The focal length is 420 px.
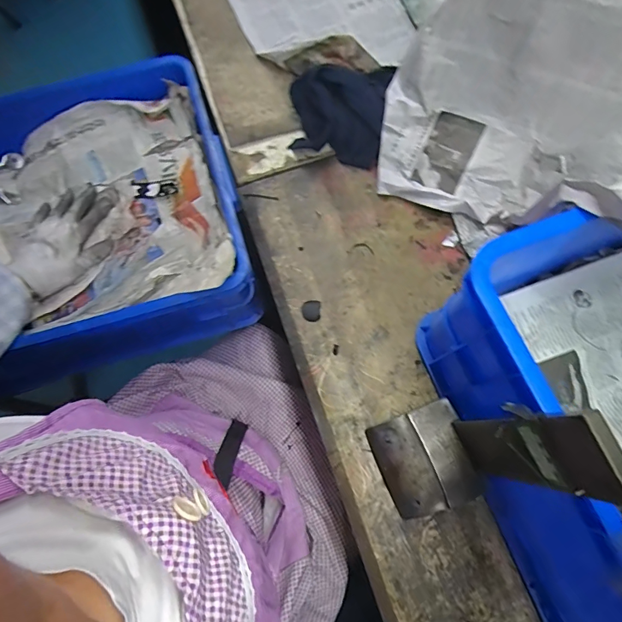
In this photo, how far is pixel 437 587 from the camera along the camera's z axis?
425 mm

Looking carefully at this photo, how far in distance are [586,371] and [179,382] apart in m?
0.519

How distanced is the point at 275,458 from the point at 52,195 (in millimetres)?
484

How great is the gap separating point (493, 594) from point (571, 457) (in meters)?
0.272

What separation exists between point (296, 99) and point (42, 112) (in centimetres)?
33.9

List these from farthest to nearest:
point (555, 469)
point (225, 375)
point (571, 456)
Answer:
point (225, 375)
point (555, 469)
point (571, 456)

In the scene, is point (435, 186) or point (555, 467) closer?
point (555, 467)

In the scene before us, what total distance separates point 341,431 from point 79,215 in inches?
17.70

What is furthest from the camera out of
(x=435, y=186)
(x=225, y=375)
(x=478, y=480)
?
(x=225, y=375)

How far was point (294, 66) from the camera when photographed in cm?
58.1

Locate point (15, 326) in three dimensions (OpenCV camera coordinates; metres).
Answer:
(-0.328, 0.017, 0.464)

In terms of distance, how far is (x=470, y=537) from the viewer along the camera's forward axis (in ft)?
1.434

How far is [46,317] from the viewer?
0.528m

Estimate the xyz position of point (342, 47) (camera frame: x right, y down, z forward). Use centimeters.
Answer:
(4.1, -34.6, 54.8)

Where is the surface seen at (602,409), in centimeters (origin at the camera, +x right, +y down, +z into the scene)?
(30.0, 10.1, 43.0)

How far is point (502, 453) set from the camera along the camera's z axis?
1.310ft

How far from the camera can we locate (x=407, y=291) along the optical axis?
20.25 inches

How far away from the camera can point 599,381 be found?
431mm

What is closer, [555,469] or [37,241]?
[555,469]

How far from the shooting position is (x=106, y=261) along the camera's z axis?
55.3 centimetres

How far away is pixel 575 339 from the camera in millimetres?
426

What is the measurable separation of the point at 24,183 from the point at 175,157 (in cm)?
22.0
